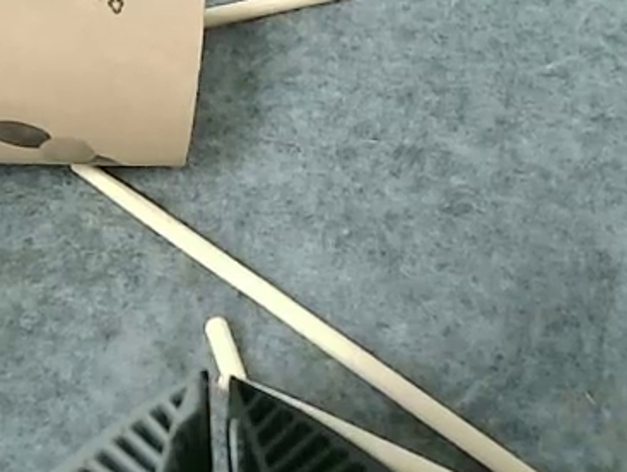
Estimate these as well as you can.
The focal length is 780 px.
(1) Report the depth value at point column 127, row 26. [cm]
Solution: 14.2 centimeters
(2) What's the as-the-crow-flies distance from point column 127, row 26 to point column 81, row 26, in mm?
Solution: 8 millimeters
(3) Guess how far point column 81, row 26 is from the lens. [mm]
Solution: 139 millimeters
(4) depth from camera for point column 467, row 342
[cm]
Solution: 16.4 centimeters
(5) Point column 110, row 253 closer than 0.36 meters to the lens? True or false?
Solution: true
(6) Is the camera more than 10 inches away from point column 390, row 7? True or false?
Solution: false
